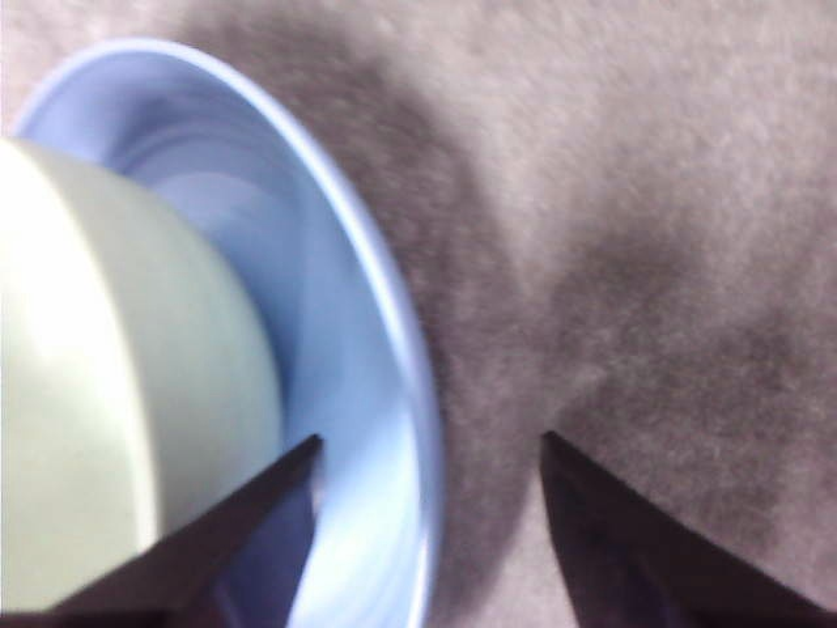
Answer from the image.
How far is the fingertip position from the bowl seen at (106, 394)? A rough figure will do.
11 centimetres

